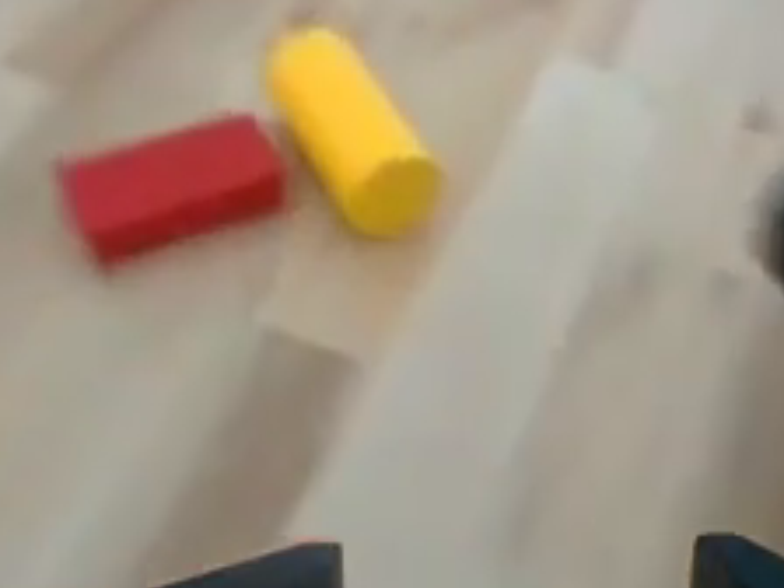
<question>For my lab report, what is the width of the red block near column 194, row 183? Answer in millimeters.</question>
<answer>Approx. 30mm.</answer>
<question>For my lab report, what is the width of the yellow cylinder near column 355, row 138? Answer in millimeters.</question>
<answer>Approx. 29mm.</answer>
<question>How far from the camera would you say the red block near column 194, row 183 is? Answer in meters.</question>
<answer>Approx. 0.318m.</answer>
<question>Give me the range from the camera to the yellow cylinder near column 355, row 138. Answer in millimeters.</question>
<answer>Approx. 317mm.</answer>
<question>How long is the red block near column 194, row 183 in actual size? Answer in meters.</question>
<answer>Approx. 0.060m.</answer>
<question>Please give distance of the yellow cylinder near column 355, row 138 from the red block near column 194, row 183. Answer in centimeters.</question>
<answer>Approx. 4.7cm.</answer>
